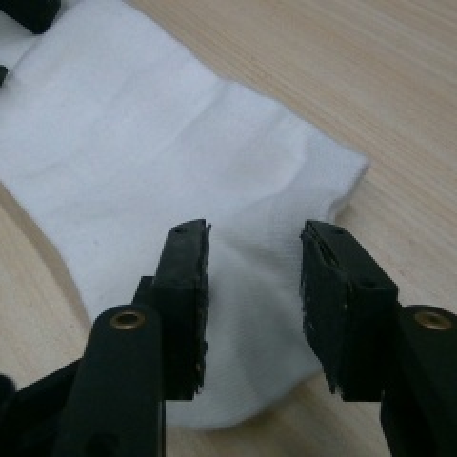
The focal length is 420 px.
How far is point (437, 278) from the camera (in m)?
0.118
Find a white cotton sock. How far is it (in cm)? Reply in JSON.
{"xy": [130, 145], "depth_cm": 13.7}
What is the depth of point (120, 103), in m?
0.148
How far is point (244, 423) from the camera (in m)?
0.091
